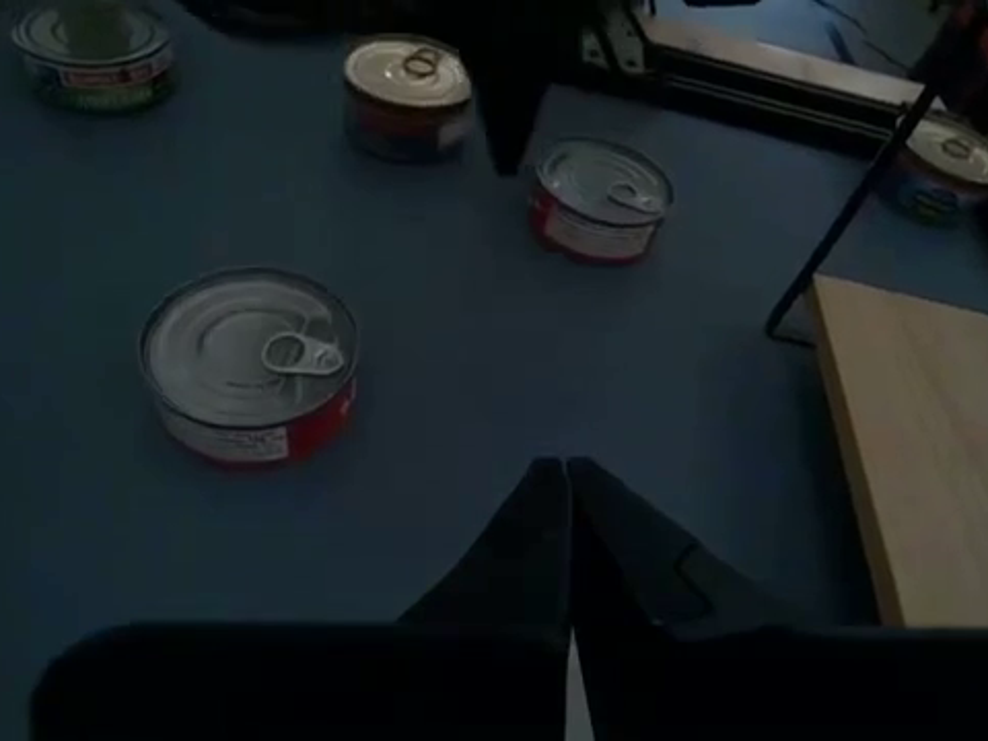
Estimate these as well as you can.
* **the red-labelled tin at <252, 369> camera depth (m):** 0.265
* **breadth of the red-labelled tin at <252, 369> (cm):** 8.0
